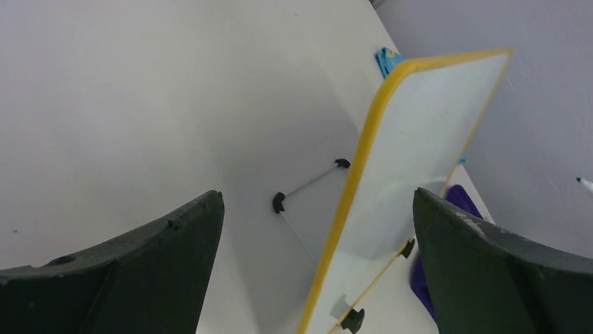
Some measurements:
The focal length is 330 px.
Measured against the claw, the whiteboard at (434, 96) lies right.
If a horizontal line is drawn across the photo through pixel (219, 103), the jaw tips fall below it.
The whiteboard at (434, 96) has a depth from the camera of 21.1 centimetres.
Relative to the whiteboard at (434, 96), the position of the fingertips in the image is lower.
